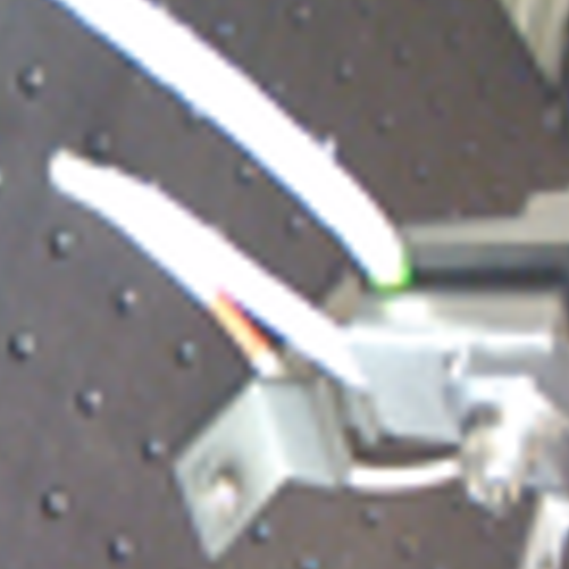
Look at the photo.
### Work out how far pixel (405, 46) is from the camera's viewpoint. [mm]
About 346 mm.

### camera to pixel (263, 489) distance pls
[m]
About 0.293 m.

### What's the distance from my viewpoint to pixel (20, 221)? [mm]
About 239 mm.

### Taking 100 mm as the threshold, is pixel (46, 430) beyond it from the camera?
Yes.

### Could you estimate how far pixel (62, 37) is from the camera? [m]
About 0.247 m.

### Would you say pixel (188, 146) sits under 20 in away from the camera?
Yes.

